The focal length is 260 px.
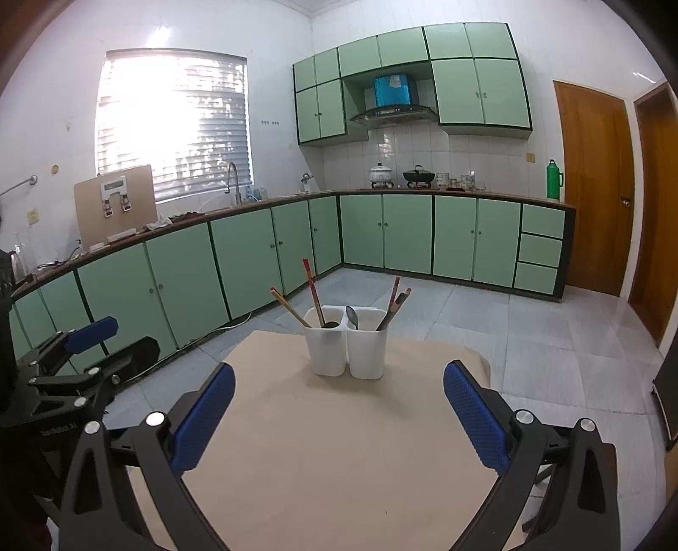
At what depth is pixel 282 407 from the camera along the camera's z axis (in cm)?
42.2

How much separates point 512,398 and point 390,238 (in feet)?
5.625

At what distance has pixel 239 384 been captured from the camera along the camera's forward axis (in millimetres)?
480

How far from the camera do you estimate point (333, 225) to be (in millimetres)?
2480

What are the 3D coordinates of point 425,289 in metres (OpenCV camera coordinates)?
(0.710, 0.008, 2.058)

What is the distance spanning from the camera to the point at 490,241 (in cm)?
177.4

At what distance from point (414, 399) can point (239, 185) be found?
89.81 inches

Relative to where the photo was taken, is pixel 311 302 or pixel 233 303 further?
pixel 311 302

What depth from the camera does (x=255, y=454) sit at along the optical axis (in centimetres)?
32.6

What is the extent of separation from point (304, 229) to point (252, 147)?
1001 millimetres

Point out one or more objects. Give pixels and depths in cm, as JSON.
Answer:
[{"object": "beige table", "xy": [331, 458], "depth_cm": 32.1}, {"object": "white two-compartment utensil holder", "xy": [346, 349], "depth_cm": 47.0}]

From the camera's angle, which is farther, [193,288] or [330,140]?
[330,140]

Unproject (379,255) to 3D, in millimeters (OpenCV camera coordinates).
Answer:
(377, -311, 2433)

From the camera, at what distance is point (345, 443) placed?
1.132ft

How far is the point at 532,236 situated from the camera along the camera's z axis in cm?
154.8

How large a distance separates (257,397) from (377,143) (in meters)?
2.792

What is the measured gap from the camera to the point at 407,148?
2353mm
